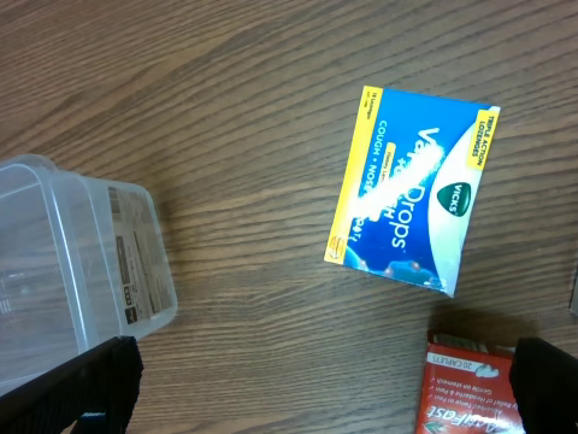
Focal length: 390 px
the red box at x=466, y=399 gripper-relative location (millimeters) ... 84 right, 118 down and 88 forward
